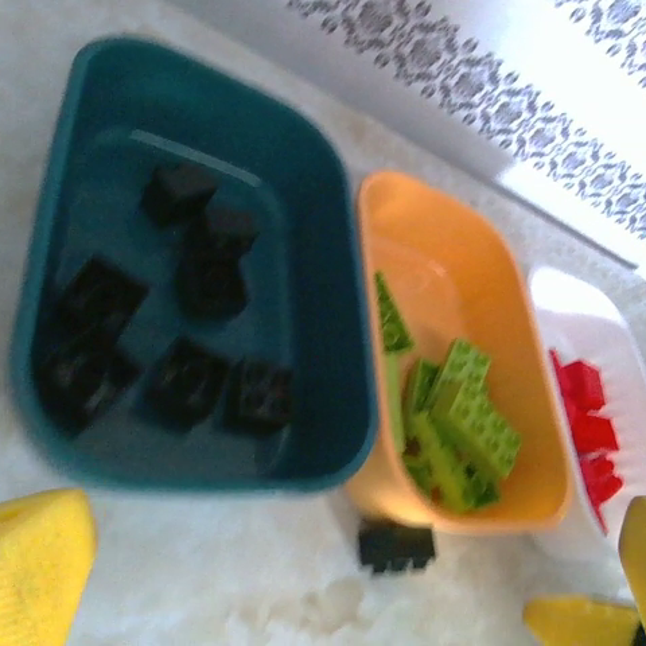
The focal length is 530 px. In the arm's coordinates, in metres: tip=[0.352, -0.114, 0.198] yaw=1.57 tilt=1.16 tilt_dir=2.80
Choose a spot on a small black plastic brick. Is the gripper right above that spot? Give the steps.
Small black plastic brick: at (183, 390)
Where the gripper would land: (79, 607)
Offset right in the image ≈ 0.016 m
Offset up in the image ≈ 0.096 m
Image right, in the arm's axes = (cos(yaw), sin(yaw)) = (cos(1.57), sin(1.57)) = (0.001, 1.000)
Image up, in the arm's axes = (-sin(yaw), cos(yaw)) = (-1.000, 0.001)
Move = offset right · image right + offset up · image up = 0.016 · (0.001, 1.000) + 0.096 · (-1.000, 0.001) = (-0.096, 0.016) m
New position = tip + move = (0.352, -0.114) + (-0.096, 0.016) = (0.256, -0.098) m
Distance to move = √((-0.096)² + 0.016²) = 0.097 m
Lined up (within 0.02 m)? 0.097 ≥ 0.02, so no
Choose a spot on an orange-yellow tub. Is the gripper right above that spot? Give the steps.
Orange-yellow tub: at (452, 275)
Where the gripper would land: (79, 607)
Offset right in the image ≈ 0.224 m
Offset up in the image ≈ 0.272 m
Image right, in the arm's axes = (cos(yaw), sin(yaw)) = (cos(1.57), sin(1.57)) = (0.001, 1.000)
Image up, in the arm's axes = (-sin(yaw), cos(yaw)) = (-1.000, 0.001)
Move = offset right · image right + offset up · image up = 0.224 · (0.001, 1.000) + 0.272 · (-1.000, 0.001) = (-0.272, 0.224) m
New position = tip + move = (0.352, -0.114) + (-0.272, 0.224) = (0.080, 0.110) m
Distance to move = √((-0.272)² + 0.224²) = 0.352 m
Lined up (within 0.02 m)? 0.352 ≥ 0.02, so no
